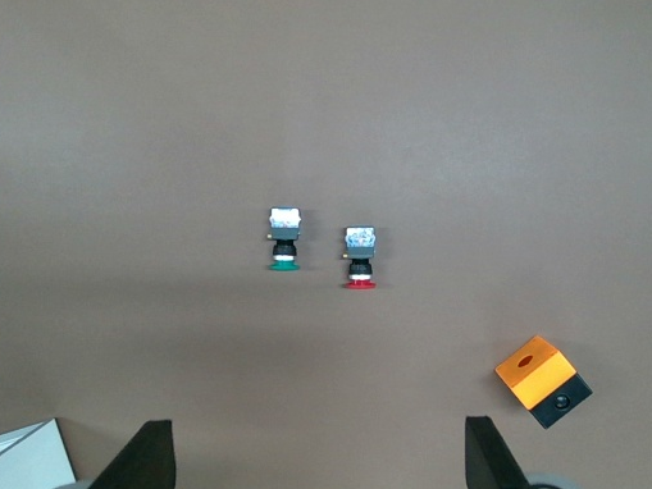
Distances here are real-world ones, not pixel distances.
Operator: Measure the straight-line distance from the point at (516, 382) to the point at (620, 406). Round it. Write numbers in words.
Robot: Eighteen centimetres
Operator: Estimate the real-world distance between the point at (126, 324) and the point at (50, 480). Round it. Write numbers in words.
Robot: Twenty-one centimetres
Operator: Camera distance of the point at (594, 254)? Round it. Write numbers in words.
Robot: Sixty-one centimetres
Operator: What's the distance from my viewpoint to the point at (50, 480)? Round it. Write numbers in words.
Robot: Sixty-four centimetres
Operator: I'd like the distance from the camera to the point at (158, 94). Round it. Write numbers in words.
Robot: Sixty-three centimetres
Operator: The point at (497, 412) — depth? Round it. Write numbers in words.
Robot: Sixty-four centimetres
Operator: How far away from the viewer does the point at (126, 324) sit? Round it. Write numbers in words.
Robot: Sixty-seven centimetres
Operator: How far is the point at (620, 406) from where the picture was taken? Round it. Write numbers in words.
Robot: Sixty-three centimetres
